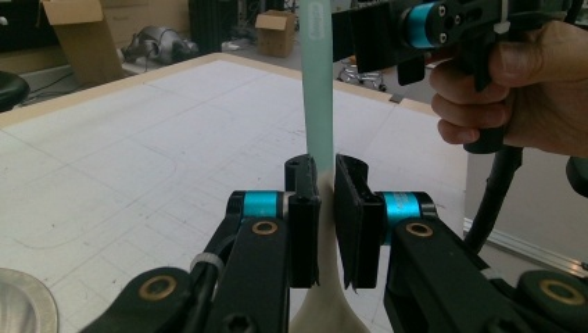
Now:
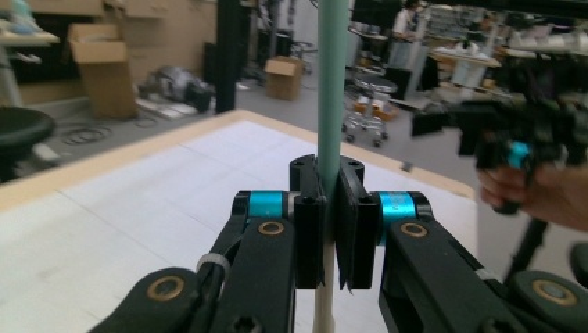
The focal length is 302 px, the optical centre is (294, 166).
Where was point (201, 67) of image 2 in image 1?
[188, 27]
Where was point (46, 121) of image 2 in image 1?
[19, 82]
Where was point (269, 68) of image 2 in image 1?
[259, 23]
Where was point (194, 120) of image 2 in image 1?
hidden
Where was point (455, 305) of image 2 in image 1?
on the gripper
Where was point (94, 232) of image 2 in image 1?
[38, 165]
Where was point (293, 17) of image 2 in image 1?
out of view
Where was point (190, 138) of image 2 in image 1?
[157, 77]
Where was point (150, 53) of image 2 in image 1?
[131, 13]
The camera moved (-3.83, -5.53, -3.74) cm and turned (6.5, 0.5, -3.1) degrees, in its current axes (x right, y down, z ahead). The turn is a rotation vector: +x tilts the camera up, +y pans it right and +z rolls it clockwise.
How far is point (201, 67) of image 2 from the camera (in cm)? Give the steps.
Same point in image 1: (188, 27)
Lens distortion: small
With the camera's turn undone = (188, 27) rotated by (-6.5, -0.5, 3.1) degrees = (196, 61)
Shift in y = 61 - 67 = -6 px, too small to triangulate
Depth by eye ≈ 325.7 cm
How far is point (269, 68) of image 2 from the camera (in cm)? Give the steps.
Same point in image 1: (259, 23)
Lens distortion: small
With the camera's turn undone = (259, 23) rotated by (-6.5, -0.5, 3.1) degrees = (265, 61)
Shift in y = 61 - 68 = -7 px, too small to triangulate
Depth by eye ≈ 296.8 cm
